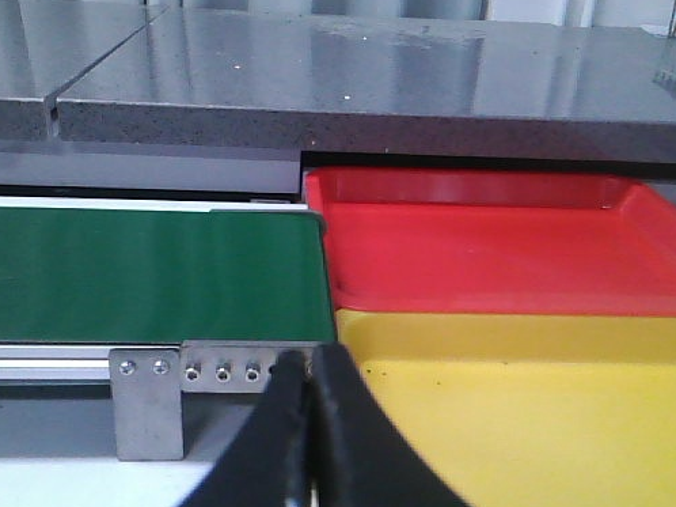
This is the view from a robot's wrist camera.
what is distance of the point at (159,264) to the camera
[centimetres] ~38.7 cm.
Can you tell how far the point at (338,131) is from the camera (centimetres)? ~59.8 cm.
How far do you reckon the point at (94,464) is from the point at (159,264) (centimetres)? ~11.1 cm.
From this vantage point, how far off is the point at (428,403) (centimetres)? ~39.8 cm.
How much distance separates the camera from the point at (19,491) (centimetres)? ~32.6 cm.
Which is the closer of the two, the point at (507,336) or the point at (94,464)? The point at (94,464).
